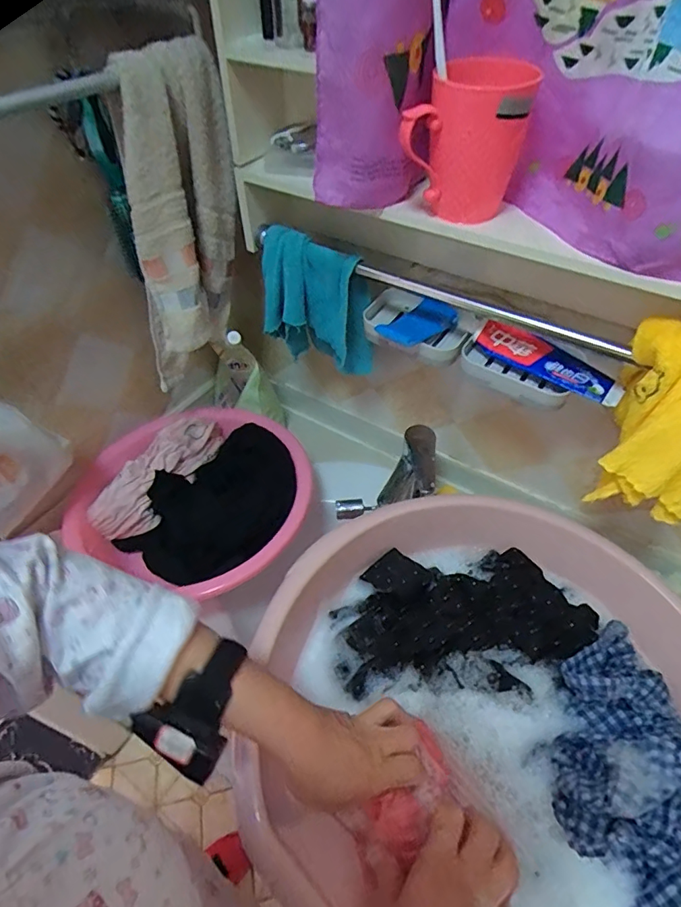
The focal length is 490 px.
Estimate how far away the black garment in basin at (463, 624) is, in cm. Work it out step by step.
Edges: (337, 643), (595, 611)
Real size ≈ 29.2 cm
Apparent size = √((595 − 337)² + (643 − 611)²) = 260 px
Depth = focal length × real size / apparent size = 490 × 29.2 / 260 = 55.0 cm
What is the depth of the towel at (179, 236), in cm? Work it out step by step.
Edges: (117, 52), (177, 384)
Real size ≈ 40.9 cm
Apparent size = √((177 − 117)² + (384 − 52)²) = 337 px
Depth = focal length × real size / apparent size = 490 × 40.9 / 337 = 59.5 cm
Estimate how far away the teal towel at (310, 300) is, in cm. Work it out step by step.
Edges: (268, 226), (365, 375)
Real size ≈ 23.3 cm
Apparent size = √((365 − 268)² + (375 − 226)²) = 178 px
Depth = focal length × real size / apparent size = 490 × 23.3 / 178 = 64.1 cm
